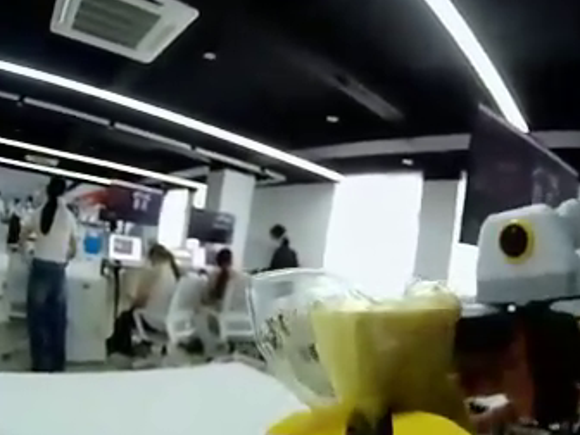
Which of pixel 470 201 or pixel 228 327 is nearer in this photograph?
pixel 470 201

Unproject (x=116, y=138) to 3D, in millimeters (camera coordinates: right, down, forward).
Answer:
(-2923, -1280, 5465)

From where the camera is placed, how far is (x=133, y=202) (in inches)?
123.83

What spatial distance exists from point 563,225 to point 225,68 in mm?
3386

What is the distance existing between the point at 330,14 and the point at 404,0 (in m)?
0.532

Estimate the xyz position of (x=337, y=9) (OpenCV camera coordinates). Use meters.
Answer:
(0.253, -1.426, 2.200)

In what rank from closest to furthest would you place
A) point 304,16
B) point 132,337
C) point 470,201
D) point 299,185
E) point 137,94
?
point 470,201 → point 304,16 → point 132,337 → point 137,94 → point 299,185

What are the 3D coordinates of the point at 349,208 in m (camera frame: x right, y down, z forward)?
(0.907, -0.143, 5.524)

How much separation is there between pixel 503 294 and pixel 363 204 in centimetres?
525.9

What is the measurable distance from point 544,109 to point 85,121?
5870 millimetres

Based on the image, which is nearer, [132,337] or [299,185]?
[132,337]

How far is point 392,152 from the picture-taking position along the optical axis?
13.851ft

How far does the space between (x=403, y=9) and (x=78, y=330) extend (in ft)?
11.339

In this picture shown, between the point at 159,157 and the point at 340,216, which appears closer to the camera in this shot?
the point at 340,216

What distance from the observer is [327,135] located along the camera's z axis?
15.005ft

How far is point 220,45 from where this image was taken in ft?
9.210

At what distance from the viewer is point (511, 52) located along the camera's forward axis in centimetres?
207.7

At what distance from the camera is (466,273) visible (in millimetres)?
4126

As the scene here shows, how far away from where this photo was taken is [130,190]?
3126 millimetres

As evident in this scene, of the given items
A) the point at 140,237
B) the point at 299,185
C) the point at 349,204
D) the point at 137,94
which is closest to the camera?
the point at 140,237

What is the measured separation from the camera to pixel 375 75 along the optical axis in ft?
9.807

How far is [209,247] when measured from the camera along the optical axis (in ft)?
12.109

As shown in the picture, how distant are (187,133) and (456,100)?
373.0 cm
